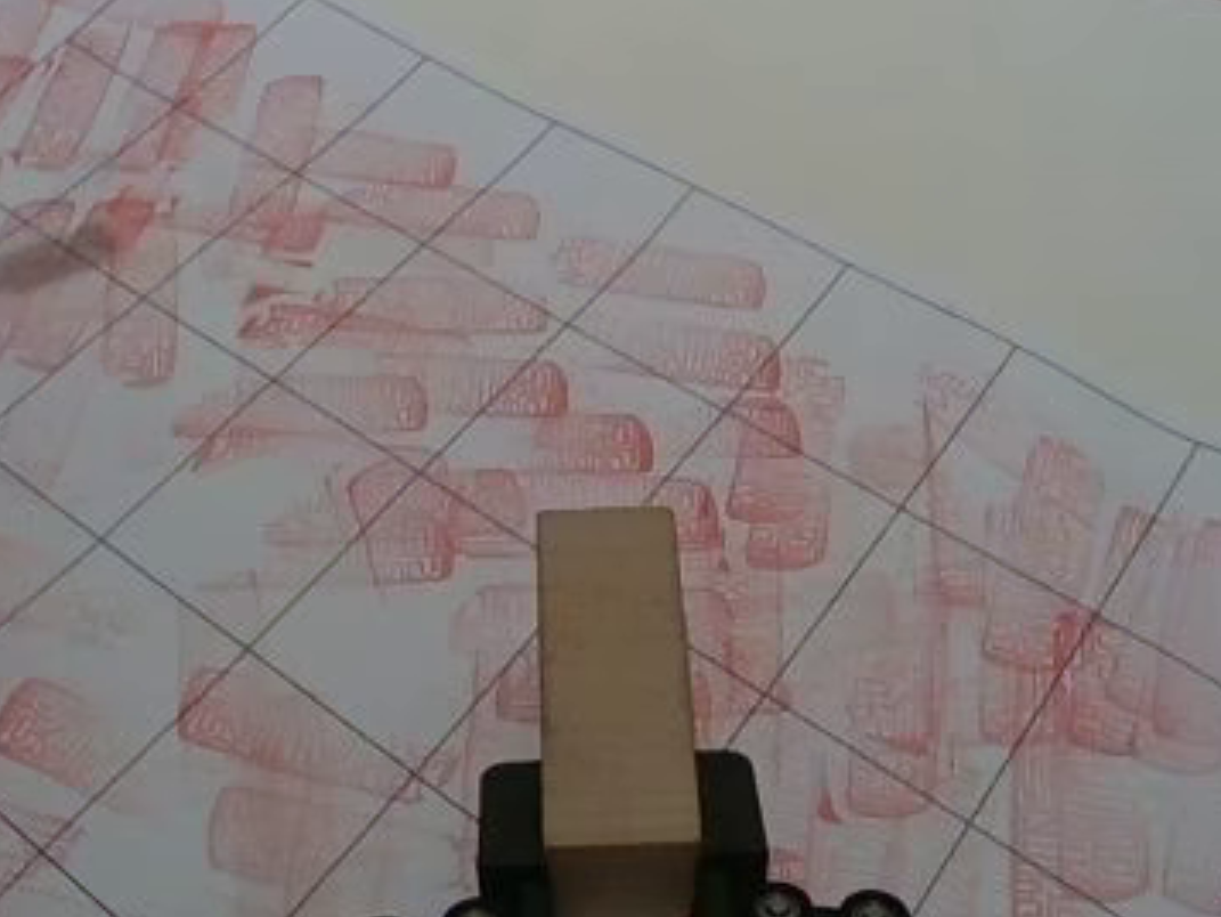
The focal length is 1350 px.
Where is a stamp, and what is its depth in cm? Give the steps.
Location: (620, 716)
Endpoints: (543, 721), (693, 718)
Span in pixels = sqrt((693 - 543)^2 + (721 - 718)^2) = 150 px
Real span: about 1.9 cm
Depth = focal length * real span / span in pixels = 1350 * 1.9 / 150 = 17.1 cm
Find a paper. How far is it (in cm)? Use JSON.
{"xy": [111, 497], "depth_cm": 22.1}
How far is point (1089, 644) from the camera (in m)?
0.202
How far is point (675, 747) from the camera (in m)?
0.164
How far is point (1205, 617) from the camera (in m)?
0.203
